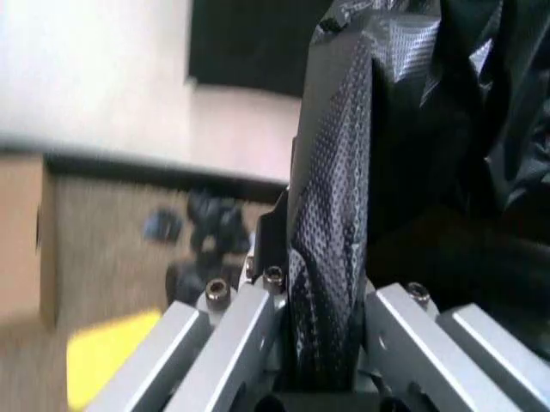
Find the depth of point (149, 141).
44.6 centimetres, roughly.
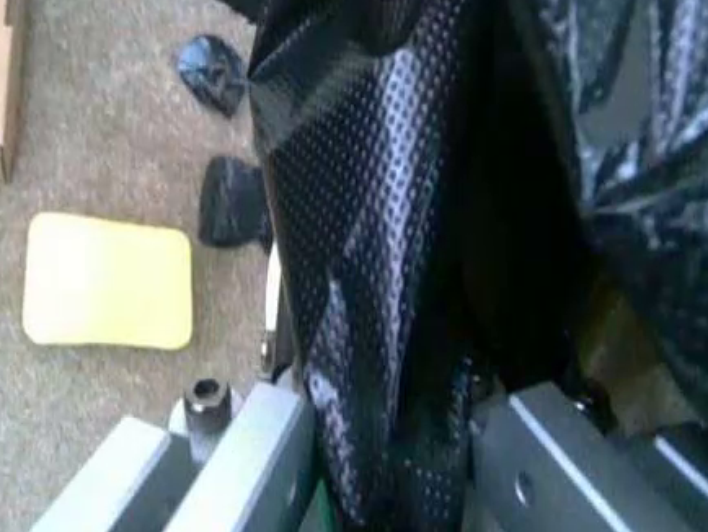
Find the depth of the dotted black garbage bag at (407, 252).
8.4 centimetres, roughly.
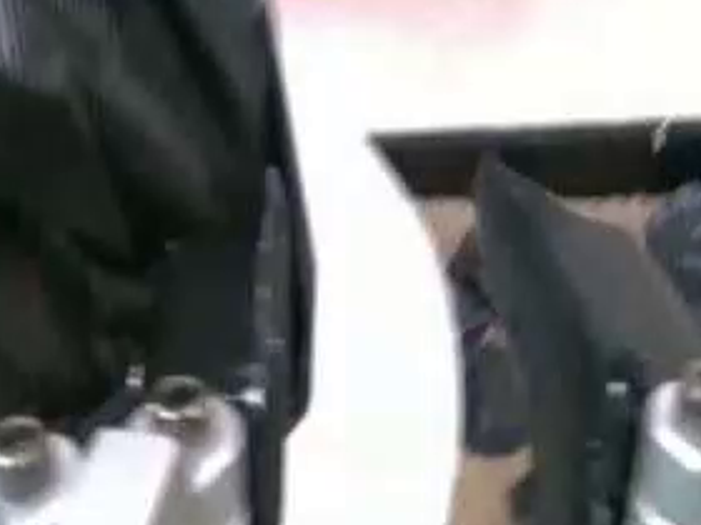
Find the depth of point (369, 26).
53.8 centimetres, roughly.
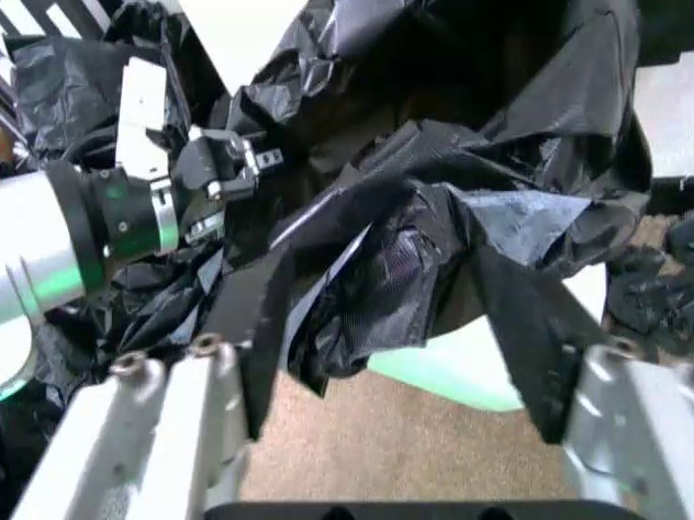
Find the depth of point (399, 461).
51.3 centimetres, roughly.
